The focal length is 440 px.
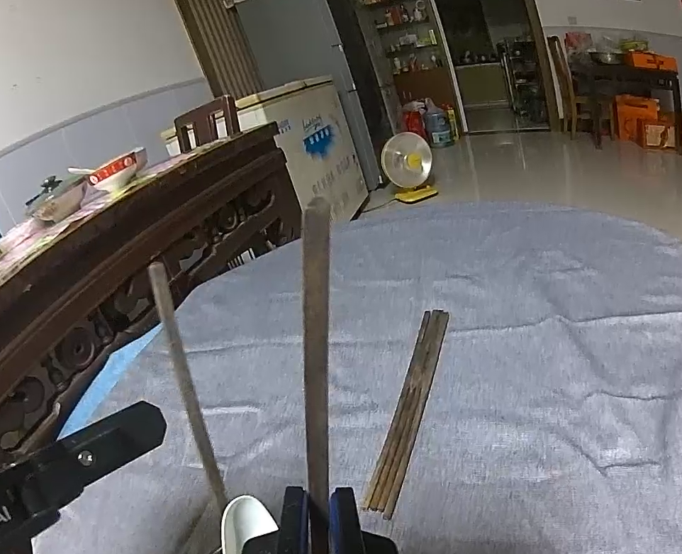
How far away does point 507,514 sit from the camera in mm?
235

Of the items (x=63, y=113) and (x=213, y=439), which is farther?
(x=63, y=113)

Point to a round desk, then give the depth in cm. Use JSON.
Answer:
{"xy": [624, 452], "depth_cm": 24.6}

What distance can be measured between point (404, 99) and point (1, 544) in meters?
4.555

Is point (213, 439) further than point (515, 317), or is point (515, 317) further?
point (515, 317)

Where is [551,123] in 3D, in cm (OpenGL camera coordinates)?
(213.9, 169.5, -394.8)

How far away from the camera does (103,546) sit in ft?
0.911

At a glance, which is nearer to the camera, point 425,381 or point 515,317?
point 425,381

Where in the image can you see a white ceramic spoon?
(244, 535)

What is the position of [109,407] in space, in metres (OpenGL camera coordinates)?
(-0.282, -0.146, -0.457)

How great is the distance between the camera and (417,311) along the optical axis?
0.473 m

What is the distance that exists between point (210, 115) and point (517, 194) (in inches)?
72.55

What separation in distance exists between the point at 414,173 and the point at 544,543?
2598 millimetres

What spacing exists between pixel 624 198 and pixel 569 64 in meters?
2.066

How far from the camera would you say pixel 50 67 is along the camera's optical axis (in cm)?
140.6

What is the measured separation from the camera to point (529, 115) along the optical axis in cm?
441.5

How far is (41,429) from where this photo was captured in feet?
1.429

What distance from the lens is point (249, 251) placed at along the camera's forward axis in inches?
36.92

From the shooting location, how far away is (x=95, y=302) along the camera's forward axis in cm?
54.4
